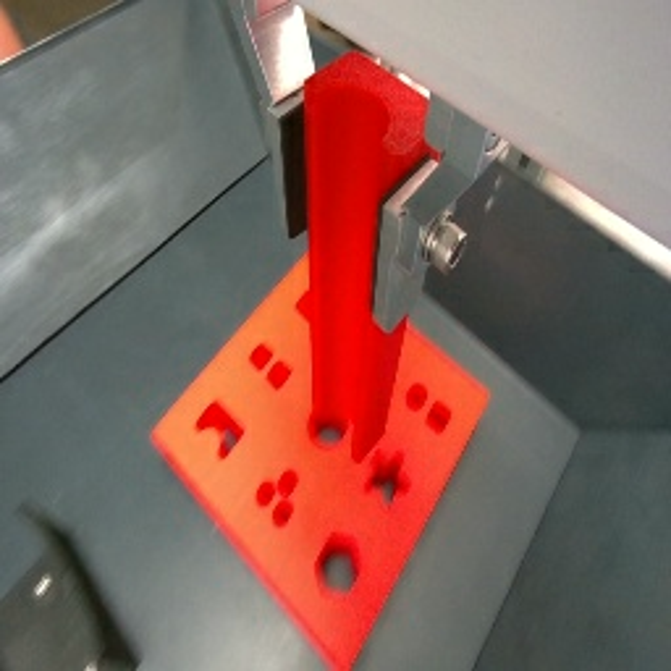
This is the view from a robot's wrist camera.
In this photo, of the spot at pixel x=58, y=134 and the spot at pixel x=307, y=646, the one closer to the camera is the spot at pixel x=307, y=646.
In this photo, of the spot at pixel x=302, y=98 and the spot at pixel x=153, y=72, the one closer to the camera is the spot at pixel x=302, y=98.
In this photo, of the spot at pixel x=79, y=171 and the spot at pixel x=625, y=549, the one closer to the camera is the spot at pixel x=625, y=549.
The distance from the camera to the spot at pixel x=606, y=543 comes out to 0.341 meters.
